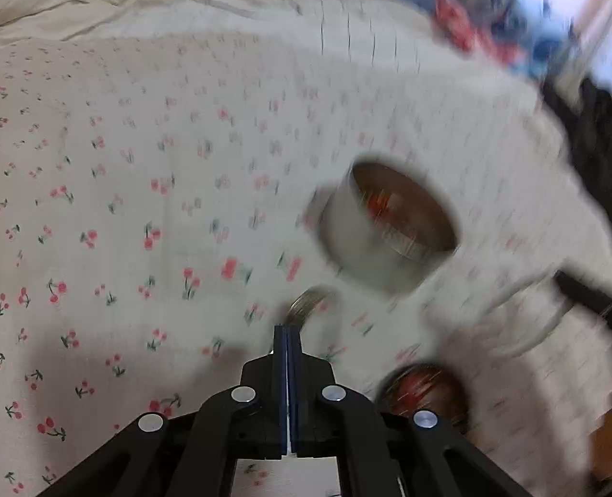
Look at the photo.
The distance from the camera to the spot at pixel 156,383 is 0.133 m.
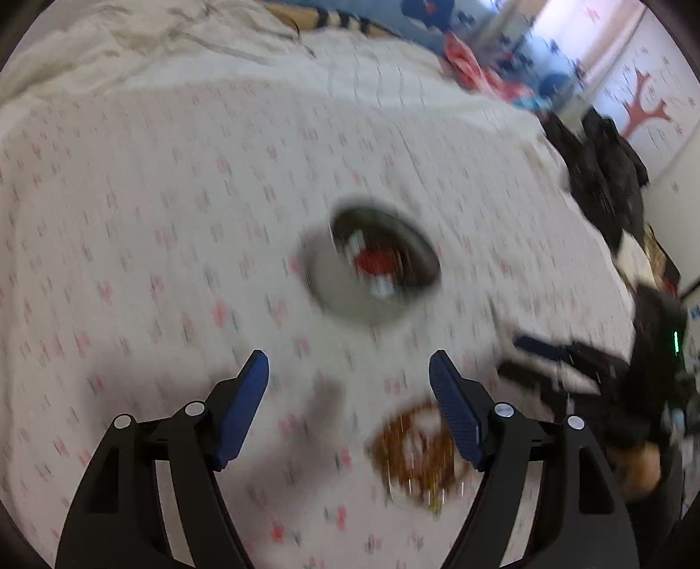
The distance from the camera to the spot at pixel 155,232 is 0.175 m.
